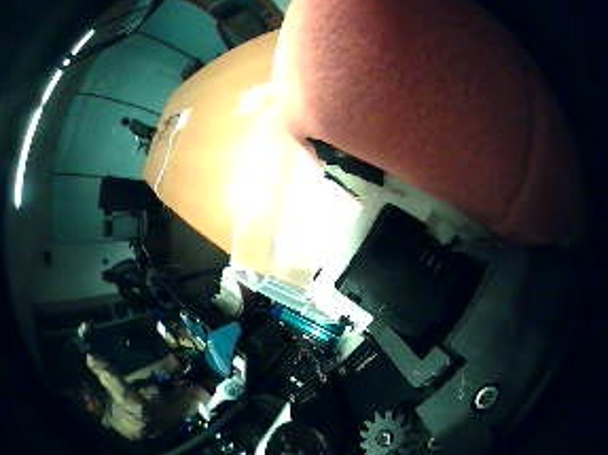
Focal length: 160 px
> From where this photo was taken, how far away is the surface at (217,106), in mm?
705 mm.
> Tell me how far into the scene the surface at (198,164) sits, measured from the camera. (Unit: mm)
743 mm.
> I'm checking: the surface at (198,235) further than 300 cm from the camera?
No.
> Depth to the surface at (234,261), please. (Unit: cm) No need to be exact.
36 cm.
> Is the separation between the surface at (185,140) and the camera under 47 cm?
No.
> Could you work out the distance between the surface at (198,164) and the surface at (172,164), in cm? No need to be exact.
43 cm.
